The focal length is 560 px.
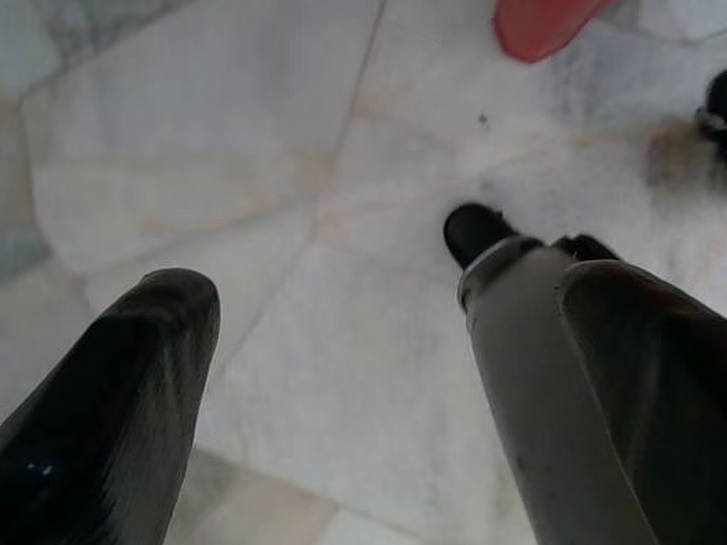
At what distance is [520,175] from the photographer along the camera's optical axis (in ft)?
1.998

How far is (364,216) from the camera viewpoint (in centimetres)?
63.2

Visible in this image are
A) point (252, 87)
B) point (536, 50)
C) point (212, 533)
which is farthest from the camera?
point (212, 533)

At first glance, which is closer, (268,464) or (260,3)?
(260,3)

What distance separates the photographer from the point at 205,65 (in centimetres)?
62.4

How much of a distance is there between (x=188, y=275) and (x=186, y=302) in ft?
0.044

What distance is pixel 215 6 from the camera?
611 mm

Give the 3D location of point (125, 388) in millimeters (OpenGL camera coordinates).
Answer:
(-27, -13, -63)

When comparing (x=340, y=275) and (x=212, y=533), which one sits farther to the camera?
(x=212, y=533)

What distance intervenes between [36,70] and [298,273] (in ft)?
1.293

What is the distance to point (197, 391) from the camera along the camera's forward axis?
9.5 cm

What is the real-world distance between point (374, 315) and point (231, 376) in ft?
0.633

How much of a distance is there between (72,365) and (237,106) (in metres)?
0.606

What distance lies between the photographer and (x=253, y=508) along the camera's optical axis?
71.5cm

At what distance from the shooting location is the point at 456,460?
0.671 m

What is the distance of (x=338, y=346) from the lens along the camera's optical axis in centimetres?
66.2

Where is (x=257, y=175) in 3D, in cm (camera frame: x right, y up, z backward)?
(-12.1, 11.1, -63.9)

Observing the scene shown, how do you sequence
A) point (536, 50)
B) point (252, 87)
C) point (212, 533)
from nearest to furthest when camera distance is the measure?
1. point (536, 50)
2. point (252, 87)
3. point (212, 533)

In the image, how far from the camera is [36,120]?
0.665 meters

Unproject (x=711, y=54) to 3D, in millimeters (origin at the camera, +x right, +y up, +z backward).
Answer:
(352, 220, -563)

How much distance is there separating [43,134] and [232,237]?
0.869 ft

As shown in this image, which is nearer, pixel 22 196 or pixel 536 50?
pixel 536 50

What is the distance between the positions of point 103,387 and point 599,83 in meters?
0.621
